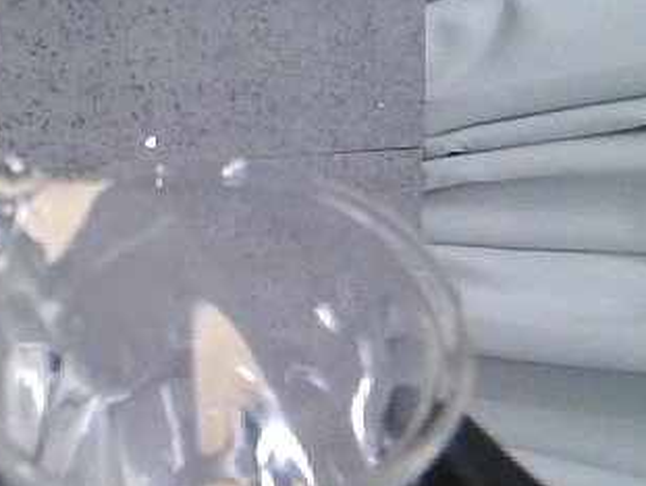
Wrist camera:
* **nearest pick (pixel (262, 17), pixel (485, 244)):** Pixel (262, 17).
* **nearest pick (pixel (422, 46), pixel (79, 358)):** Pixel (79, 358).
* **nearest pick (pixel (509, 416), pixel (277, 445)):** Pixel (277, 445).
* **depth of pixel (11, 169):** 4.8 inches.
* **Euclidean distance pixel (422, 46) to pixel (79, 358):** 19.1 inches.
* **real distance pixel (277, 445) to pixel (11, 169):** 1.9 inches.
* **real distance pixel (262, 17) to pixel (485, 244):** 8.2 inches.
